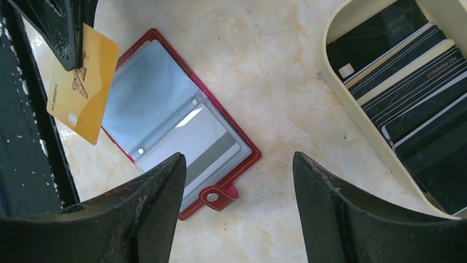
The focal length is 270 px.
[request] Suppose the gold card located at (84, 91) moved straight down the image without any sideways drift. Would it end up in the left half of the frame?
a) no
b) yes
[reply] b
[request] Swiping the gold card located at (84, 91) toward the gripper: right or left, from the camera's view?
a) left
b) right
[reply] b
